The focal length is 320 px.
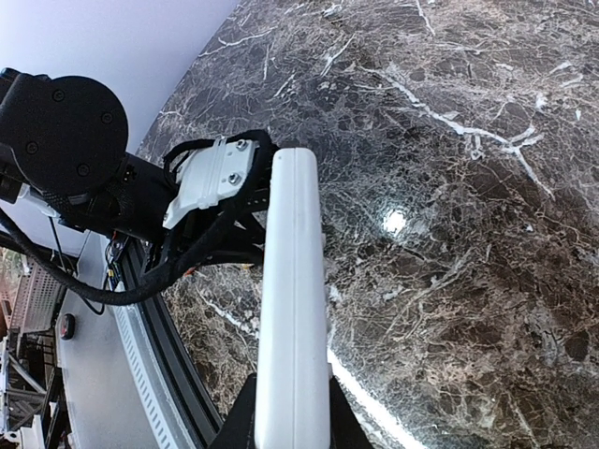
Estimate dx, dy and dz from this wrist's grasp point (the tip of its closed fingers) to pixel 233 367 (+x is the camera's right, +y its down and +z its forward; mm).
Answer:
(-54, 82, 186)

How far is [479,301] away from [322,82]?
10.90 inches

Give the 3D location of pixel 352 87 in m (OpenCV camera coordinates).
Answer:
(0.063, -0.141, 0.303)

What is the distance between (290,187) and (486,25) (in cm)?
27.7

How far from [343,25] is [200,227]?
319mm

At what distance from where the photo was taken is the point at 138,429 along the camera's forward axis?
0.342 metres

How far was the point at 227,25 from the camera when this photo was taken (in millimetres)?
622

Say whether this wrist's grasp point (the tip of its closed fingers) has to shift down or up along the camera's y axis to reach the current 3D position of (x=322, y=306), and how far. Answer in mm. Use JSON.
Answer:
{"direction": "up", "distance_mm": 32}

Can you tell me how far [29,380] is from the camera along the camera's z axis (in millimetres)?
2329

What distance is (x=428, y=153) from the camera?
0.743 feet

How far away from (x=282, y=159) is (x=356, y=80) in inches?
9.38

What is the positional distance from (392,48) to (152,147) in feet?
1.723

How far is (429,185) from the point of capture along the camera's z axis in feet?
0.718

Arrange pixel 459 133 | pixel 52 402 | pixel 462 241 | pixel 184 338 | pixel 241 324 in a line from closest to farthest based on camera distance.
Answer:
pixel 462 241
pixel 459 133
pixel 241 324
pixel 184 338
pixel 52 402

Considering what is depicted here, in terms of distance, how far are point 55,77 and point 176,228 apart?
2.155 feet

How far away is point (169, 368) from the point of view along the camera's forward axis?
34.1cm

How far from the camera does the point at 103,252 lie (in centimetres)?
61.8

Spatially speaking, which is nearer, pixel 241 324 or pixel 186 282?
pixel 241 324

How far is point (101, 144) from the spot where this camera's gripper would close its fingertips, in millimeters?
127

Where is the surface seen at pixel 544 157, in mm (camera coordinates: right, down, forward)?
(170, -46, 166)

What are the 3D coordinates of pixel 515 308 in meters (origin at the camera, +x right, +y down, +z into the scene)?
(0.134, 0.049, 0.155)

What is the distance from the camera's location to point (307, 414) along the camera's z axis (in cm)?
5.9

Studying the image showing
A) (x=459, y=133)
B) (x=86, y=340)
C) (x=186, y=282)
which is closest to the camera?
(x=459, y=133)

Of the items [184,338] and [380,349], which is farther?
[184,338]

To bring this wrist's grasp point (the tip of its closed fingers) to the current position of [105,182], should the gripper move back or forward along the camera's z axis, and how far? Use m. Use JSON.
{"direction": "forward", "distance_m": 0.033}

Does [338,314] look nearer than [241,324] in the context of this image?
Yes

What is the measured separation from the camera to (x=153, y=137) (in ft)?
2.122
